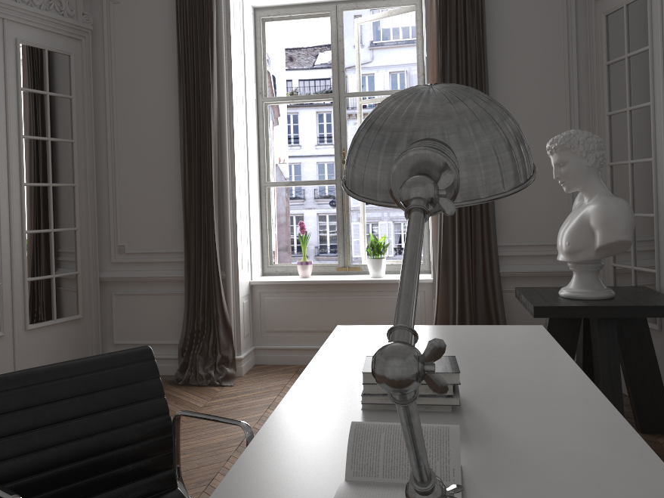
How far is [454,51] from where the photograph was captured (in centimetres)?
469

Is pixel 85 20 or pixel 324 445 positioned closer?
pixel 324 445

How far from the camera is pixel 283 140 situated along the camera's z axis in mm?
8521

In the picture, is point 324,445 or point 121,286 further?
point 121,286

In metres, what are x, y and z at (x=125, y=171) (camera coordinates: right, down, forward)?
(-1.64, -0.62, 5.24)

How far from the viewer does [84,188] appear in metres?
5.11

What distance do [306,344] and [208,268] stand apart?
3.44 ft

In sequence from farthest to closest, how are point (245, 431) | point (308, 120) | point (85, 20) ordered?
point (308, 120) → point (85, 20) → point (245, 431)

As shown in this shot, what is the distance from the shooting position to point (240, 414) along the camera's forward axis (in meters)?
4.25

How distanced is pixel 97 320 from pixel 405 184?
16.6 feet

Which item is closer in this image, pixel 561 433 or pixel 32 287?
pixel 561 433

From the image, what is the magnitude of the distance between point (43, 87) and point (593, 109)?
3891mm

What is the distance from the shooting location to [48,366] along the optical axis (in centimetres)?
169

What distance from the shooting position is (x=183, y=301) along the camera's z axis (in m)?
5.24

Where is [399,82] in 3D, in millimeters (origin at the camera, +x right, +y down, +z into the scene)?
(851, -2103, 8353)

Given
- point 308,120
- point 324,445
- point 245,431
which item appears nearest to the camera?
point 324,445

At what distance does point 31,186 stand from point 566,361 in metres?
3.84

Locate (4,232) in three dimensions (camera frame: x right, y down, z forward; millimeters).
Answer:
(-2210, -112, 4454)

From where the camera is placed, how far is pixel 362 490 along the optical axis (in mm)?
1255

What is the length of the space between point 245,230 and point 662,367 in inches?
121

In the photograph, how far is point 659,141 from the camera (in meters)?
3.91

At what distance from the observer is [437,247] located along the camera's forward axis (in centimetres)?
481

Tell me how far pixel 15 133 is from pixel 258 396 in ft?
8.09
